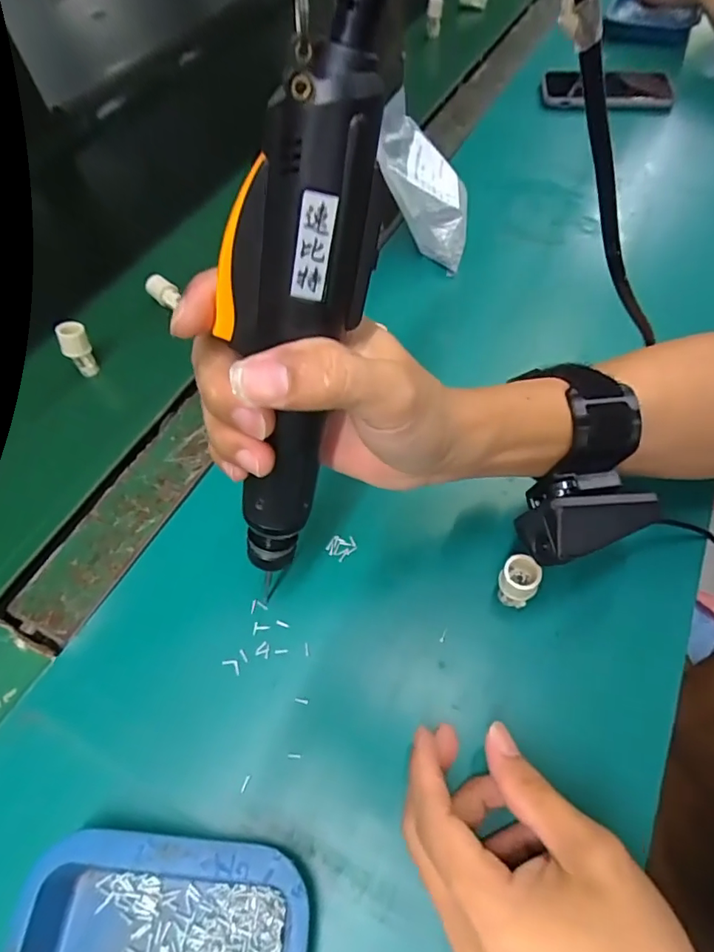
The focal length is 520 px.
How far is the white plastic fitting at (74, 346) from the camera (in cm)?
40.2
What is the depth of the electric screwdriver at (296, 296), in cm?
19.8
